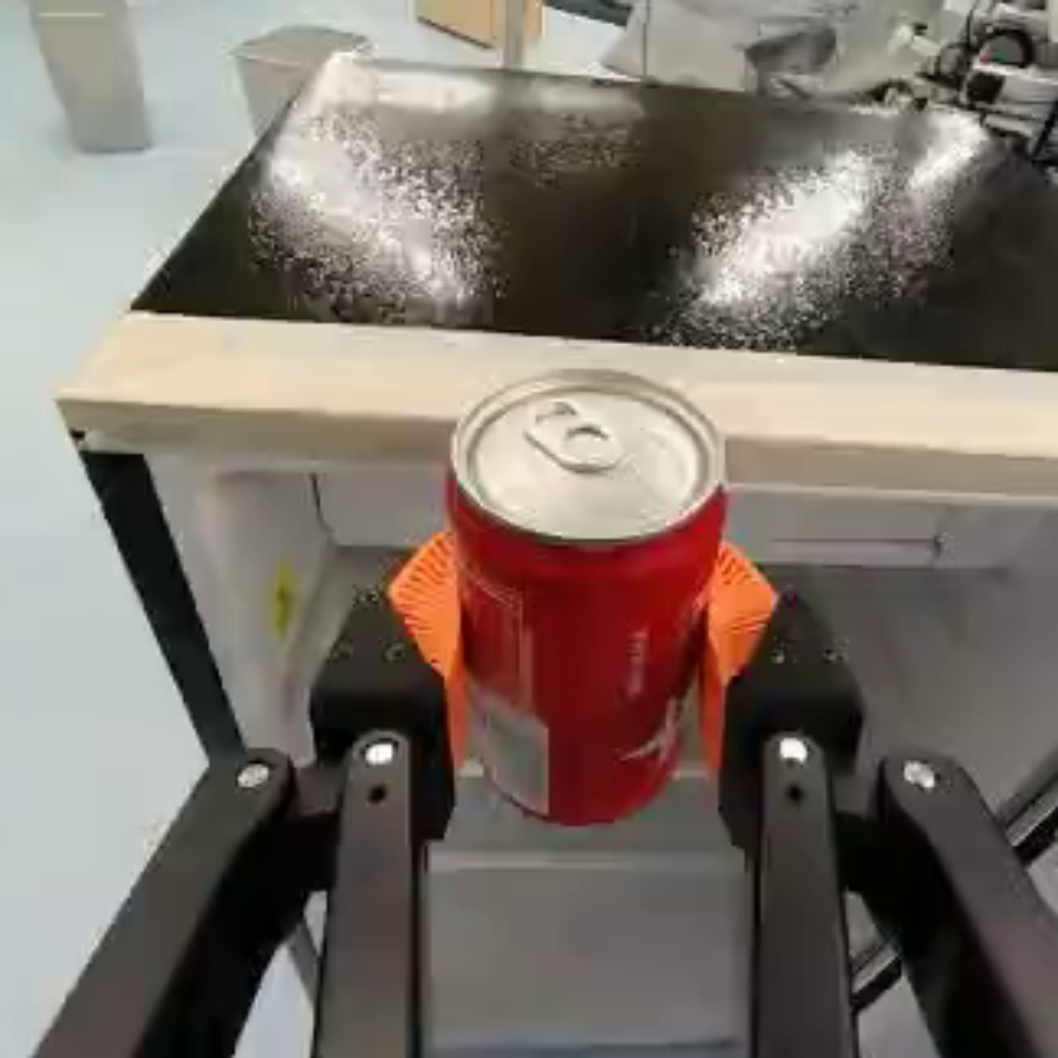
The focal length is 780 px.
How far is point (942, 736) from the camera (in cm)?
51.4
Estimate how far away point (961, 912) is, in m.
0.101
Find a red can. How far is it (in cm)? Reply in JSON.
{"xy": [573, 720], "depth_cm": 17.5}
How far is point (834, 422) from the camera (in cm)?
26.8
